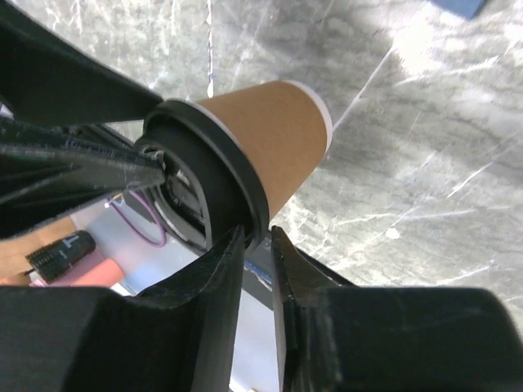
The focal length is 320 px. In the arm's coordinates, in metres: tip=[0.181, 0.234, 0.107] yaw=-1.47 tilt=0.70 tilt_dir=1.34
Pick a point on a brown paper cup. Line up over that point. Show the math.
Brown paper cup: at (279, 122)
Where the gripper would land: (258, 231)
Gap right in the image ≈ -0.020 m (measured in the arm's xy plane; from this camera angle, the point appears right of the landing spot)
Gap up in the image ≈ 0.033 m
Image right, in the arm's axes = (cos(yaw), sin(yaw)) = (cos(-1.47), sin(-1.47)) = (0.101, -0.995)
Image up, in the arm's axes = (-sin(yaw), cos(yaw)) = (0.995, 0.101)
Move = gap right × image right + gap up × image up = -0.020 × (0.101, -0.995) + 0.033 × (0.995, 0.101) = (0.031, 0.023) m
Goal = tip + move = (0.181, 0.234) + (0.031, 0.023) = (0.212, 0.257) m
Distance to move = √(0.031² + 0.023²) = 0.039 m
Lined up before moving (within 0.02 m)? 0.039 ≥ 0.02, so no
